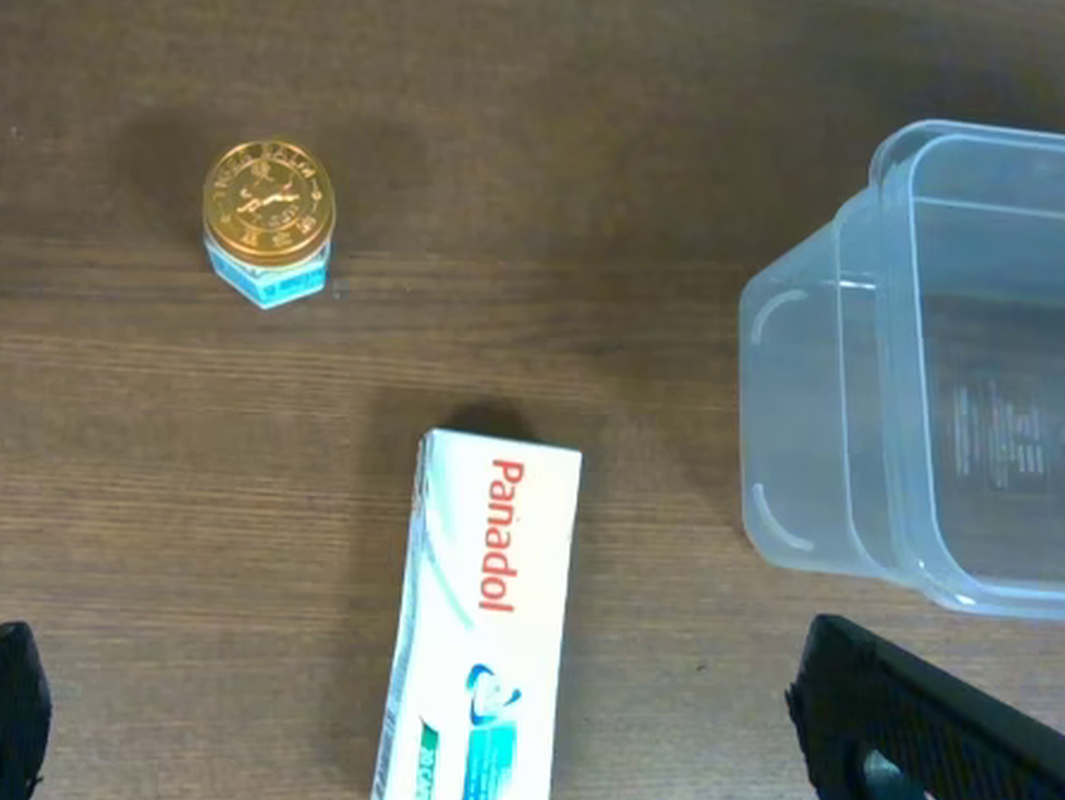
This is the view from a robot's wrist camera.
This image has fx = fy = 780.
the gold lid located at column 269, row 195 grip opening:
4 centimetres.
